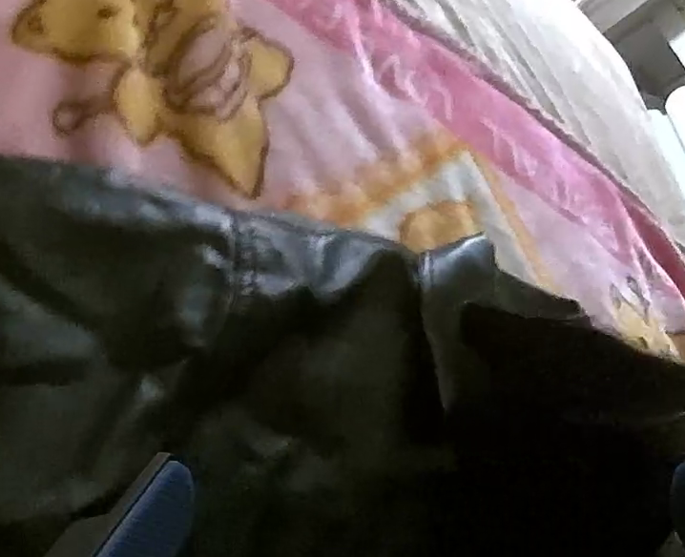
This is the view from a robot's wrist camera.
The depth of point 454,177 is 49.0 centimeters.
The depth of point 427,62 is 58.4 centimeters.
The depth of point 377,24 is 56.0 centimeters.
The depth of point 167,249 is 24.8 centimeters.
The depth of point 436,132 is 51.0 centimeters.
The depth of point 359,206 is 39.4 centimeters.
